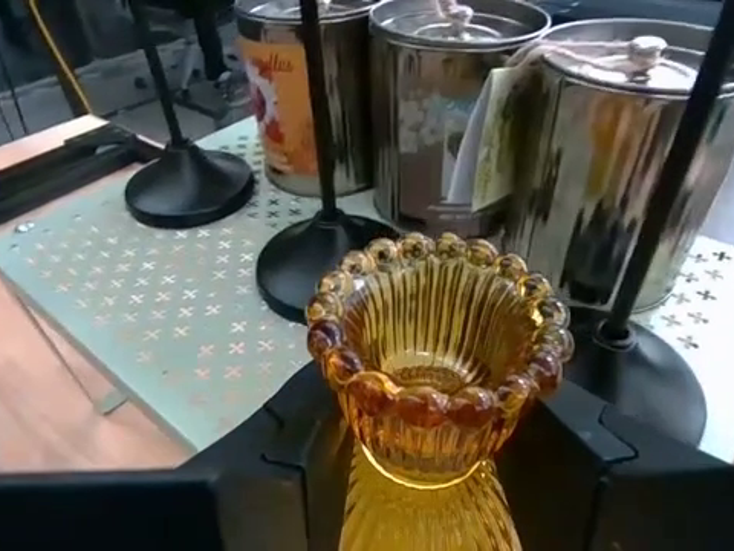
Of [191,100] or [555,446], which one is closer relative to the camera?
[555,446]

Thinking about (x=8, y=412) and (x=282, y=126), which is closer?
(x=282, y=126)

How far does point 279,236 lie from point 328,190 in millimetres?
45

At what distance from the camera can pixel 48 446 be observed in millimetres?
324

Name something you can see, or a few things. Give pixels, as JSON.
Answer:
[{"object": "amber glass candle stick holder", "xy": [433, 368]}]

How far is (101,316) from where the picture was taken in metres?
0.210

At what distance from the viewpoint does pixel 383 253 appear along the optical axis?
83 millimetres

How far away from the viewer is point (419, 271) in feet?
0.274

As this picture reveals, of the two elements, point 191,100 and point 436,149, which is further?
point 191,100

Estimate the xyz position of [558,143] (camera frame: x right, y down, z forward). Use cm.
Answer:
(6.6, -4.5, 16.7)

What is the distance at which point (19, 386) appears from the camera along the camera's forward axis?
0.363 metres

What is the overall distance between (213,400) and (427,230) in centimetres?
12.1

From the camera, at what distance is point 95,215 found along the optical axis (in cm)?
26.7

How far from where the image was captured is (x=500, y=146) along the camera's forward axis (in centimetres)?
18.4

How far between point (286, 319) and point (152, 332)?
54 mm

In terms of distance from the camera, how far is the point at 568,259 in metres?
0.189

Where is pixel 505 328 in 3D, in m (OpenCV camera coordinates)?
(0.022, 0.009, 0.079)

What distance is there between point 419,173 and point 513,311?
0.149m
